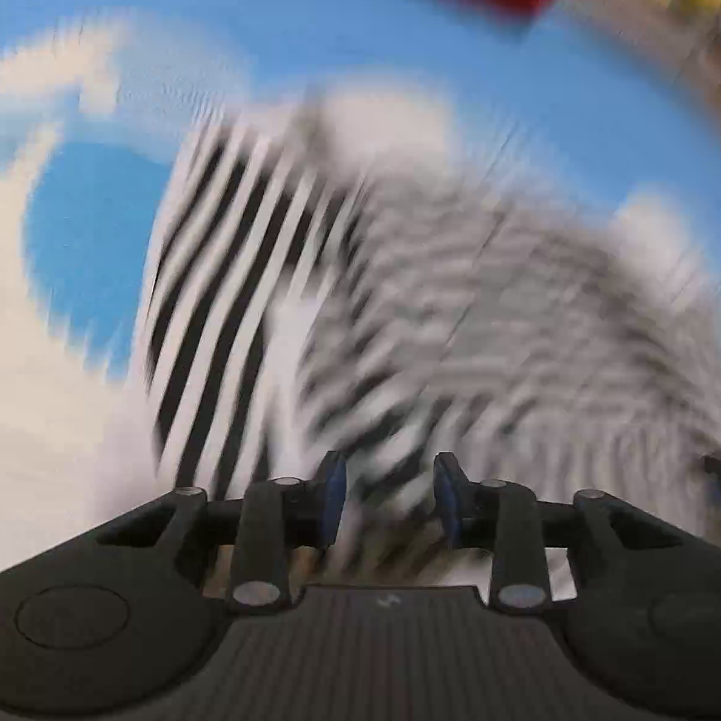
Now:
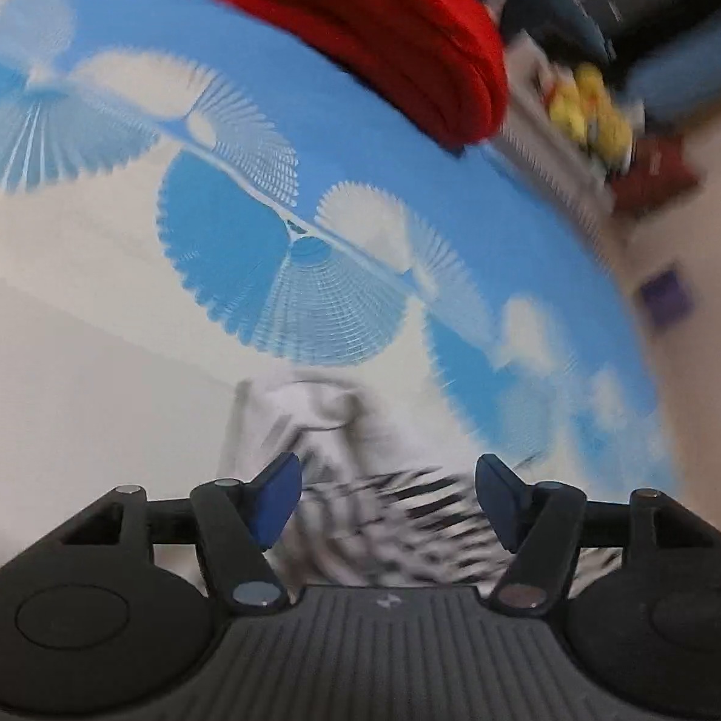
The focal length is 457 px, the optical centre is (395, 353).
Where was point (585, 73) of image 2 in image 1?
out of view
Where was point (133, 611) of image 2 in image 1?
on the gripper
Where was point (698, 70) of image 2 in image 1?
out of view
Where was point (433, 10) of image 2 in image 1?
out of view
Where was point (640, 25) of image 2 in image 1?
out of view
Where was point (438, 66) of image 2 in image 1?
out of view
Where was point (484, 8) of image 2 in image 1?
out of view
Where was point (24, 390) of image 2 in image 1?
out of view
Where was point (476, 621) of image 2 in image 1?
on the gripper
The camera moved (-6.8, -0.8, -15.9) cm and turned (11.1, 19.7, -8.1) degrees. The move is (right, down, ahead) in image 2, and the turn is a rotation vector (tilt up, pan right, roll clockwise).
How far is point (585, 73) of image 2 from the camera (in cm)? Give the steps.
Same point in image 1: out of view, so can't triangulate
Estimated depth ≈ 124.1 cm
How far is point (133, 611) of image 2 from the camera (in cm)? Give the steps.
Same point in image 1: it moves with the camera, so can't triangulate
Estimated depth ≈ 4.9 cm
